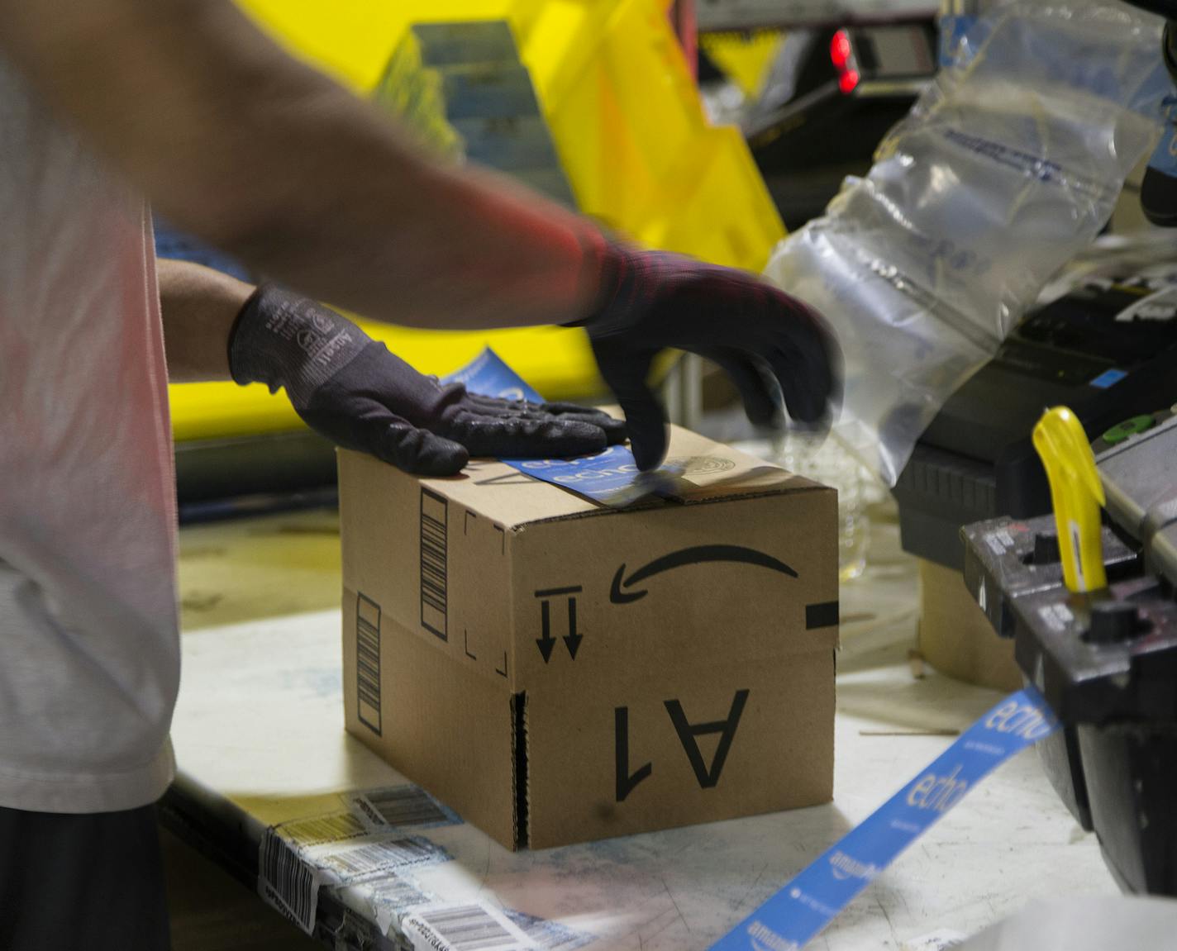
1. From this photo, how wide is the cardboard box at pixel 593,645? In m, please.
About 0.23 metres across.
2. Guess the length of the black nitrile glove at pixel 394,394. In m, please.
Roughly 0.23 metres at its longest.
